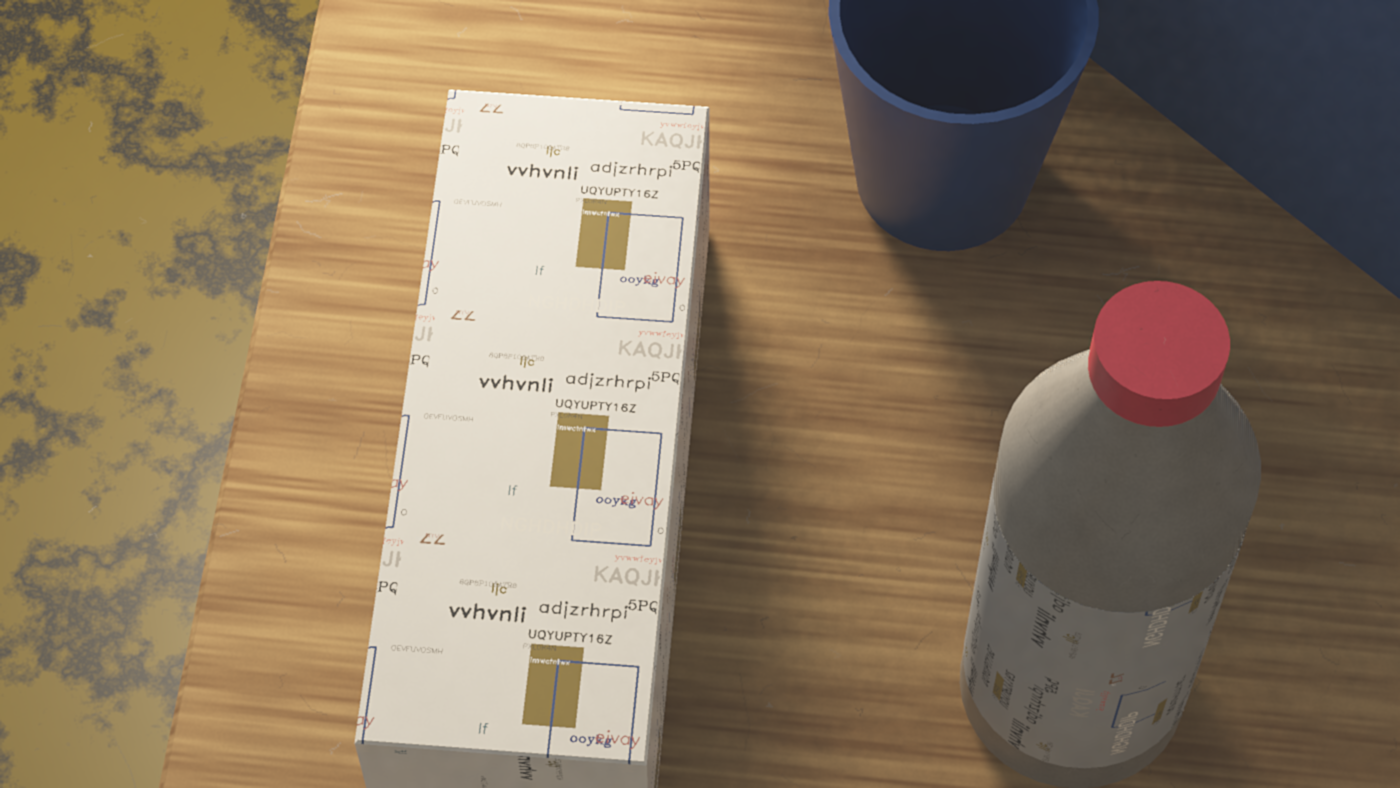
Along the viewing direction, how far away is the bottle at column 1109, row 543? 71.4 cm.
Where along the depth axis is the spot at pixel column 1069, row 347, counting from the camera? 90.2 cm.
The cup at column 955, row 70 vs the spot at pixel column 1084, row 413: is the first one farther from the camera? Yes.
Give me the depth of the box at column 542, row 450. 81.1 cm.
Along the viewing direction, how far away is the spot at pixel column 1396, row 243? 89.1 cm.
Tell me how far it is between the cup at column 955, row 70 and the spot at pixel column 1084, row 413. 24.4 cm.
